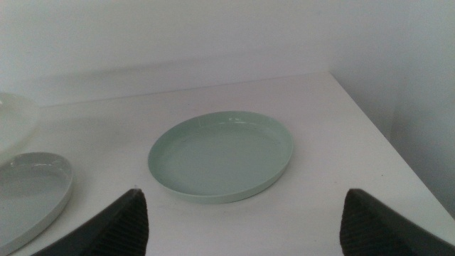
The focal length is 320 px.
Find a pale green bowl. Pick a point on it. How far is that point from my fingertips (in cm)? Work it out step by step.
Where the fingertips would meet: at (245, 213), depth ≈ 11.9 cm
Pale green bowl: at (222, 156), depth ≈ 42.7 cm
Ahead = object depth - fingertip depth = 42.7 - 11.9 = 30.8 cm
Right of the fingertips ≈ -1.4 cm
Down from the fingertips ≈ 0.7 cm
Total distance = √(ahead² + right² + down²) = √(30.8² + (-1.4)² + 0.7²) = 30.8 cm
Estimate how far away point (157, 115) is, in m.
0.553
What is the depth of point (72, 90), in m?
0.638
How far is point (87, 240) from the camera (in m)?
0.080
